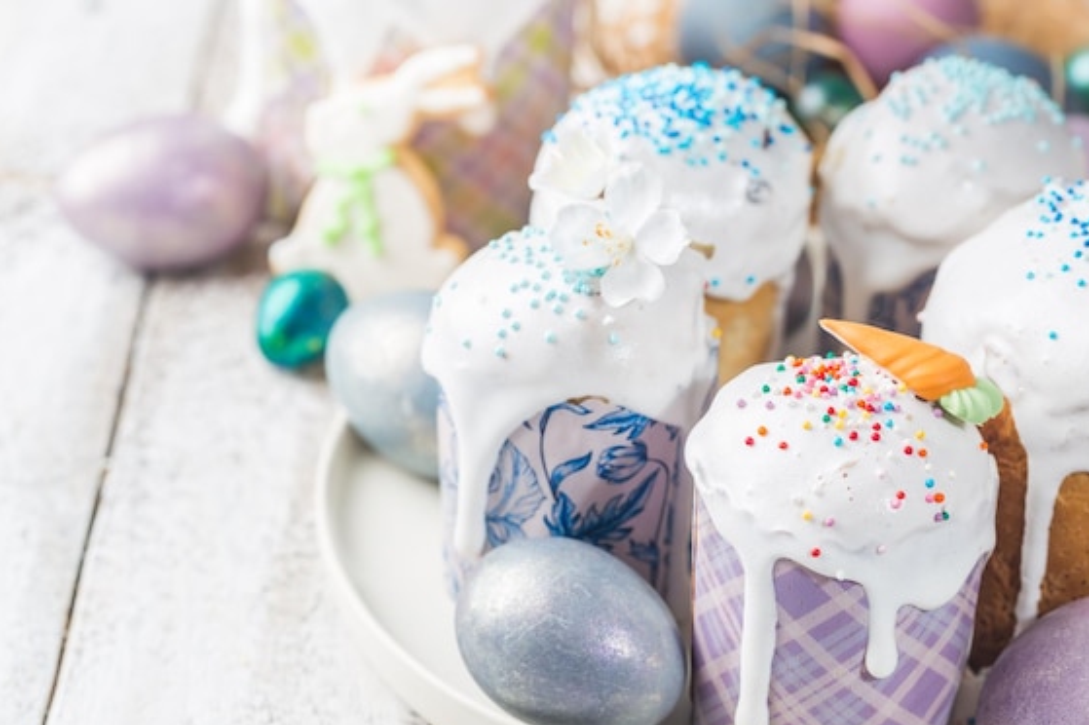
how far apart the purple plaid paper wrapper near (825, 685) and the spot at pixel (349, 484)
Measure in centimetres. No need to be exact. 19cm.
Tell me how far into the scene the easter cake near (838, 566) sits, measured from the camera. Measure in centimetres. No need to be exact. 61cm.
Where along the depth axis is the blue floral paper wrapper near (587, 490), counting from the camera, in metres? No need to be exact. 0.67m.
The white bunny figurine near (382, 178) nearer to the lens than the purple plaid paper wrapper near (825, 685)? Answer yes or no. No.
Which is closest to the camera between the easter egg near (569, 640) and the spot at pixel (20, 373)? The easter egg near (569, 640).
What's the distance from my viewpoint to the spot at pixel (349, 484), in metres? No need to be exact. 0.76m.
